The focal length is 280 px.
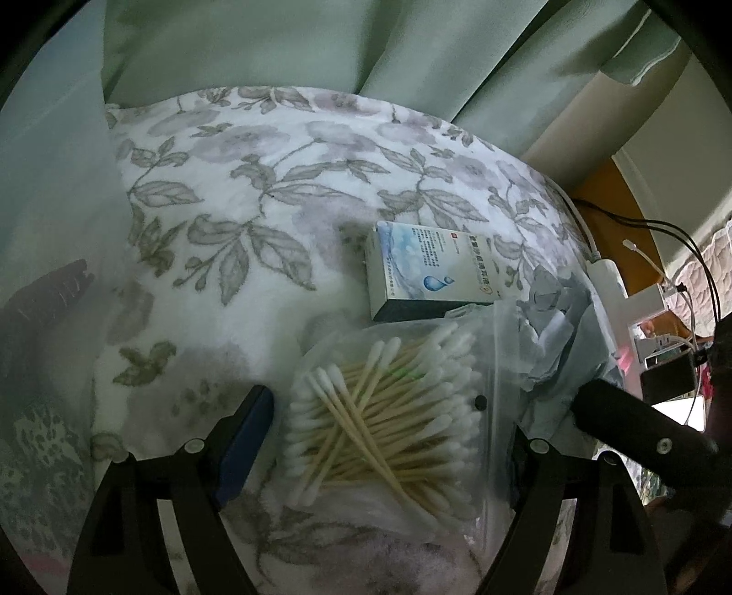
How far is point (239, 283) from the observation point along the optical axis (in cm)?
13.1

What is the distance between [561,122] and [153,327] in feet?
1.504

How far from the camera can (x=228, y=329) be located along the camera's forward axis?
4.75 inches

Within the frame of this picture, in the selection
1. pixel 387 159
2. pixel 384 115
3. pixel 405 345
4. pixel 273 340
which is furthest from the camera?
pixel 384 115

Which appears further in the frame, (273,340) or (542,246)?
(542,246)

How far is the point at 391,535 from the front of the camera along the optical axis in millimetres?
100

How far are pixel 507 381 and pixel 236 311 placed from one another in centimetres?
11.9

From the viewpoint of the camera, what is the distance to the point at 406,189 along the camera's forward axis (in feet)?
0.642

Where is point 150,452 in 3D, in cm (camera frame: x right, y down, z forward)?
(-9.5, 6.1, 8.6)

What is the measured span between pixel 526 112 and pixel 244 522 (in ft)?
1.410

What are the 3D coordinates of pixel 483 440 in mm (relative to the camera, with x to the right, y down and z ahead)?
(37, 40, 76)

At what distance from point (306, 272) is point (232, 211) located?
0.206ft

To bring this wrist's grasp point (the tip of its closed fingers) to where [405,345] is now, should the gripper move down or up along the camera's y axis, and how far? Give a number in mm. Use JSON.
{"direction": "up", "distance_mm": 23}

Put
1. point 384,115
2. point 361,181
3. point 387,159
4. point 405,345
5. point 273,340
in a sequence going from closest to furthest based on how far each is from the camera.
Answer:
point 405,345
point 273,340
point 361,181
point 387,159
point 384,115

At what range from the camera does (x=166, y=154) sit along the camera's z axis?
0.152m

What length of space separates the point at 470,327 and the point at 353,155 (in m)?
0.170

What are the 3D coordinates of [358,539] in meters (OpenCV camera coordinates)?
(-0.003, 0.101, 0.096)

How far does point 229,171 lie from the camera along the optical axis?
159 mm

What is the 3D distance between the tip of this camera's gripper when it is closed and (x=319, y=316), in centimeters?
4.0

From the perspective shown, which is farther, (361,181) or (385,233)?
(361,181)

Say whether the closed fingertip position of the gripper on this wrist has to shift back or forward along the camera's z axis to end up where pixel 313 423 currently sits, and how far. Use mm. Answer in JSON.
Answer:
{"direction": "back", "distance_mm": 41}

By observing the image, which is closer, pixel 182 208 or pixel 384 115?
pixel 182 208

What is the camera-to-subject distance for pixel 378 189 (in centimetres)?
18.7

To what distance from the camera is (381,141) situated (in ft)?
0.713

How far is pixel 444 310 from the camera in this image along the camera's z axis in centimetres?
13.8

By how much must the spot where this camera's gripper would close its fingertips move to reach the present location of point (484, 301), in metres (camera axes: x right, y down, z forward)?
(0.062, -0.042, 0.005)

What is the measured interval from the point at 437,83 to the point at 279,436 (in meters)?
0.318
